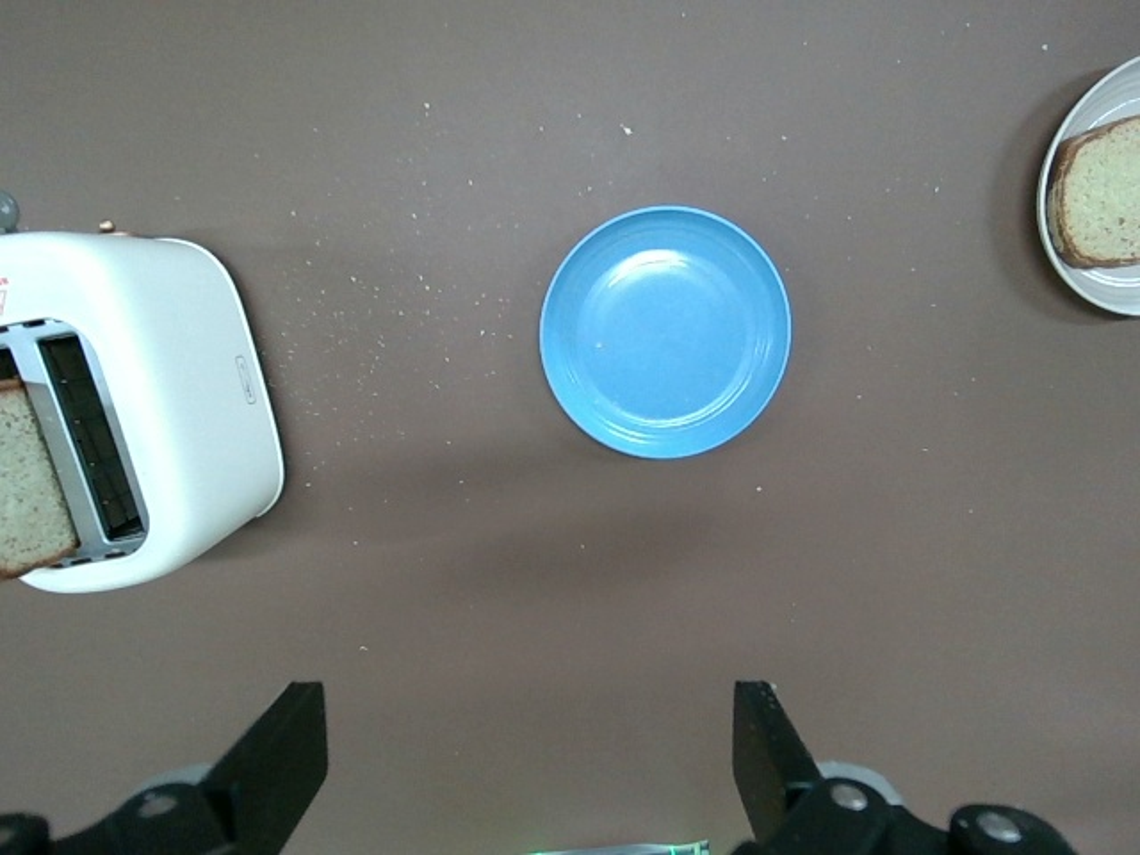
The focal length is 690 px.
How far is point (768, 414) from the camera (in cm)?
58.1
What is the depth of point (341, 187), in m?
0.537
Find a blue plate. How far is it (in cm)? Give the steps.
Position in the image: (667, 316)
Edges: (540, 332), (789, 332)
Size in the image = 789 - 540 = 249 px
Physical size ≈ 19.7 cm
Distance = focal length · physical size / size in the image = 690 · 19.7 / 249 = 54.6 cm
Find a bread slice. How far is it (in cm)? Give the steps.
Position in the image: (1094, 187)
Edges: (1093, 130), (1093, 266)
Size in the image = 266 - 130 = 136 px
Physical size ≈ 10.2 cm
Distance = focal length · physical size / size in the image = 690 · 10.2 / 136 = 51.7 cm
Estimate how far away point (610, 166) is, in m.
0.538
